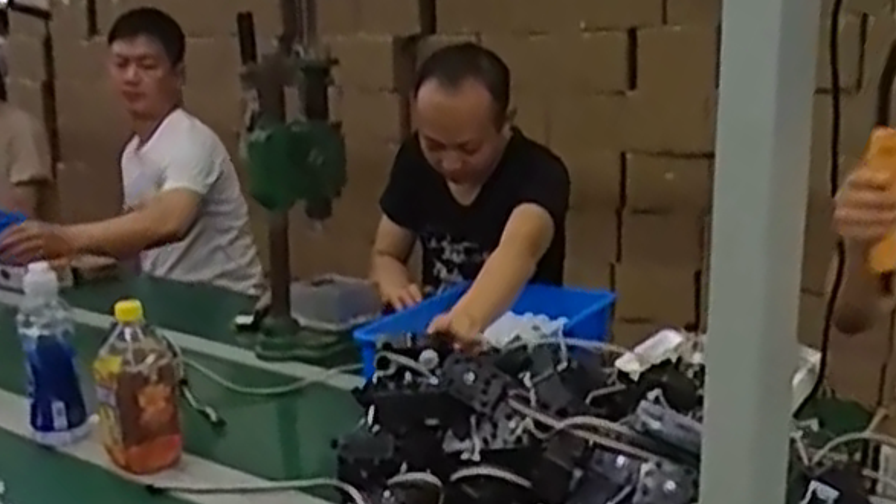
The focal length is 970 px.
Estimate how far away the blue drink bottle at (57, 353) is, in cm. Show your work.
Edges: (29, 264), (66, 444)
Actual size ≈ 24.1 cm
Apparent size = sqrt((66 - 29)^2 + (444 - 264)^2) = 184 px
Distance = focal length * actual size / apparent size = 970 * 24.1 / 184 = 127.0 cm
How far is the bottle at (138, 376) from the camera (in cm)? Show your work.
Edges: (136, 298), (139, 475)
Actual size ≈ 21.4 cm
Apparent size = sqrt((139 - 136)^2 + (475 - 298)^2) = 177 px
Distance = focal length * actual size / apparent size = 970 * 21.4 / 177 = 117.3 cm
